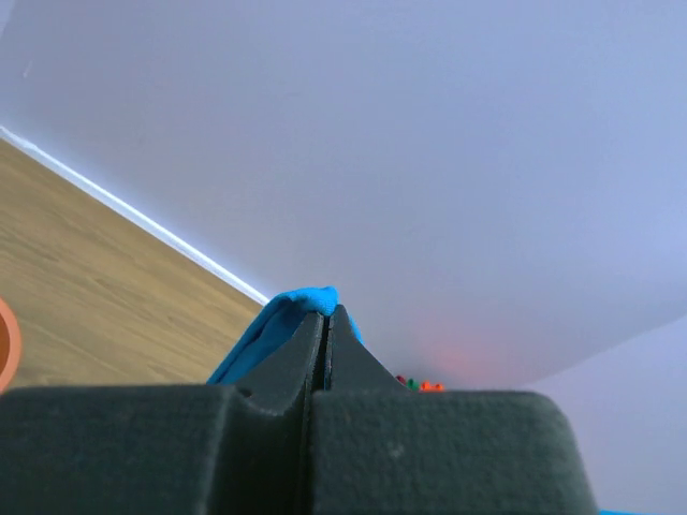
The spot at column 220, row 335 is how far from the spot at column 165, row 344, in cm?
Best guess: 10.6 cm.
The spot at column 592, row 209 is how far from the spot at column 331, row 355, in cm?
Best guess: 74.7 cm.
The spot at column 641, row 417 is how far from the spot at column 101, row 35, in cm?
Best guess: 112.4 cm.
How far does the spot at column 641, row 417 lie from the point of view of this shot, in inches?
It's about 31.7 in away.
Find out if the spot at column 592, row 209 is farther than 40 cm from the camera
yes
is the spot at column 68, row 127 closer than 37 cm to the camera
no
